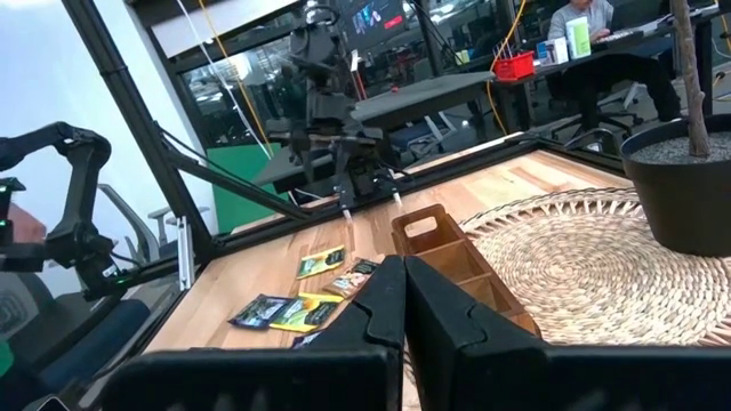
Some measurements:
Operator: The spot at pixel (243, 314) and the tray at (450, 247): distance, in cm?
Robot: Best guess: 30.5 cm.
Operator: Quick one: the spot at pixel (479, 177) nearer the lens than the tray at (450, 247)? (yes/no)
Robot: No.
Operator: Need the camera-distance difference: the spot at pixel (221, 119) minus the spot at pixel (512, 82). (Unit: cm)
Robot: By about 166.4 cm.
